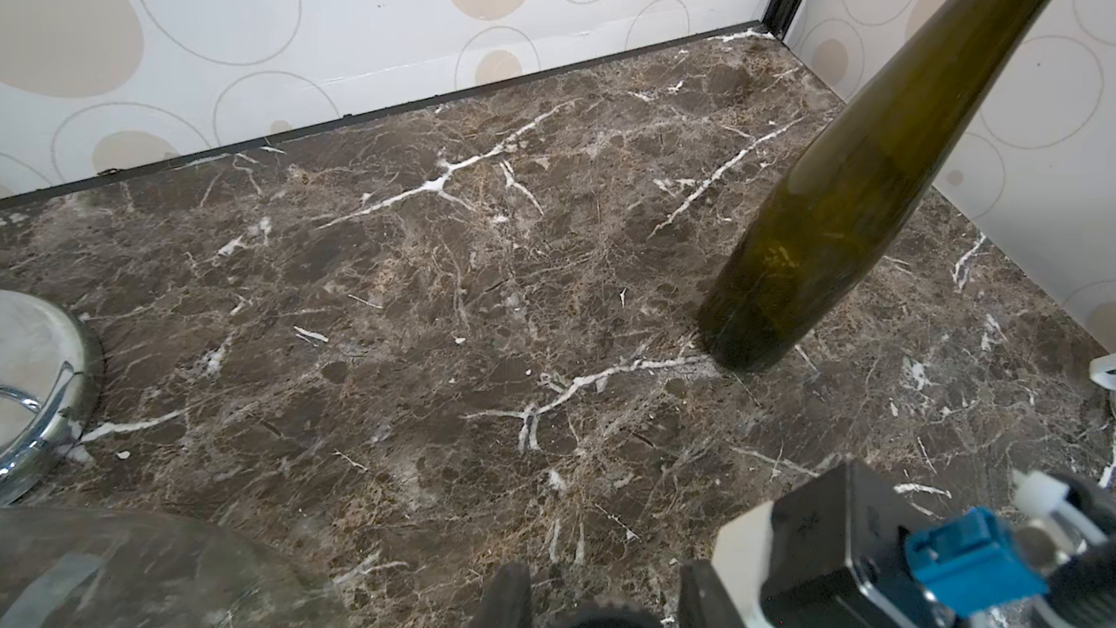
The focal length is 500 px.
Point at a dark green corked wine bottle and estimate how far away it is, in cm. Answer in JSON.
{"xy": [832, 214], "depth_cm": 27.3}
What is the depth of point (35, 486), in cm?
28.6
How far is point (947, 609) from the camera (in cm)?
9.6
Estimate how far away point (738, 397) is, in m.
0.389
